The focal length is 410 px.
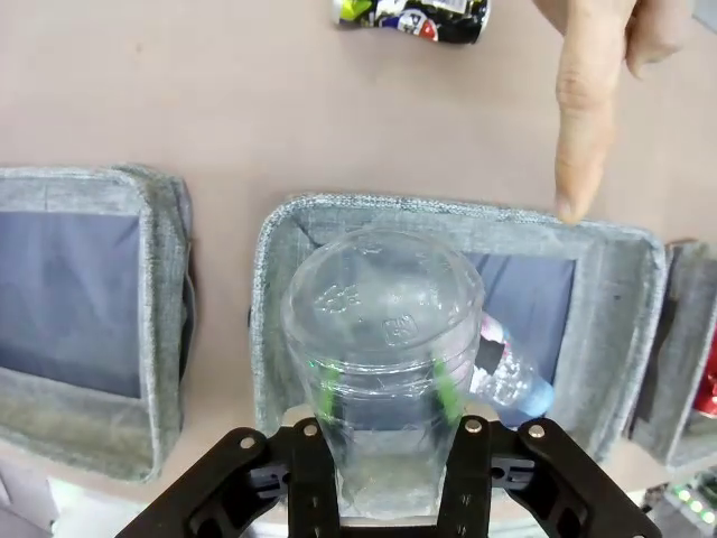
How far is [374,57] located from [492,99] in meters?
0.098

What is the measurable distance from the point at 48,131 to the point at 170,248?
18.1 centimetres

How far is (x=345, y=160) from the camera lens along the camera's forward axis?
0.952ft

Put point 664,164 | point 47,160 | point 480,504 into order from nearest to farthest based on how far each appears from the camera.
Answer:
point 480,504 < point 47,160 < point 664,164

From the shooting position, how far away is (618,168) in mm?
311

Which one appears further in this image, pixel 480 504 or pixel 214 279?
pixel 214 279

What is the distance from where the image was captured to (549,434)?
0.321 feet

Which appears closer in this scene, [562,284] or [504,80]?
[504,80]

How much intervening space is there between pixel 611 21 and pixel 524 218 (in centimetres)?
13.5

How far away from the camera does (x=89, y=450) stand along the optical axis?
0.255 meters

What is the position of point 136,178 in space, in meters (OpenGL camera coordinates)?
(-0.133, 0.057, -0.207)

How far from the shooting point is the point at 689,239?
332 mm

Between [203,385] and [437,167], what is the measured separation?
255 millimetres

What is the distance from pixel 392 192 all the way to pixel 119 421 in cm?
30.5

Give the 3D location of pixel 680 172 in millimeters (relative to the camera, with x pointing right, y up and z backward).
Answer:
(327, 107, -319)

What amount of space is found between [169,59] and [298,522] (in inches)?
12.65

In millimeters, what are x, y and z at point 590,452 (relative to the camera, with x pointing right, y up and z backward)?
(201, -155, -296)

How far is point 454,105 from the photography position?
290mm

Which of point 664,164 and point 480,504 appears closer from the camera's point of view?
point 480,504

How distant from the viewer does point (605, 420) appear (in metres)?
0.291

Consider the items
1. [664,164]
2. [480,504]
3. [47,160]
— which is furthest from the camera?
[664,164]

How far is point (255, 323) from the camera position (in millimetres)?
212

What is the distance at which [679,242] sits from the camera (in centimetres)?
33.1
